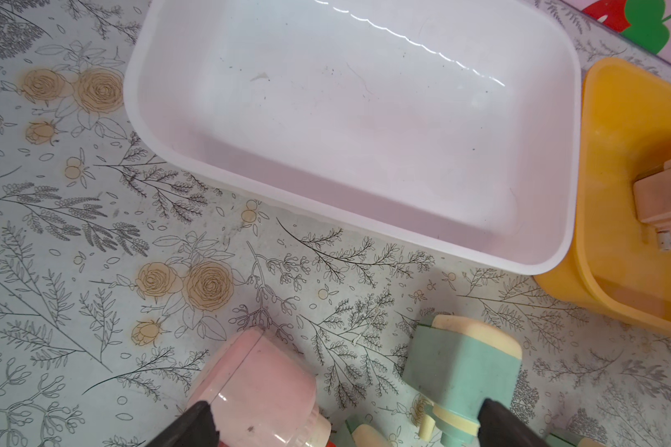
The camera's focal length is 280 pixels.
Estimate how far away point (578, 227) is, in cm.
23.8
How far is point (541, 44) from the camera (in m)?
0.290
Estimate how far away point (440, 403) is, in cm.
18.8
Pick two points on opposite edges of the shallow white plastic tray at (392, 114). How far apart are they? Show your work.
Physical size ≈ 35.8 cm
Edge pixels: (142, 29), (578, 153)
Size in pixels = √((578 − 142)² + (153 − 29)²) = 453 px
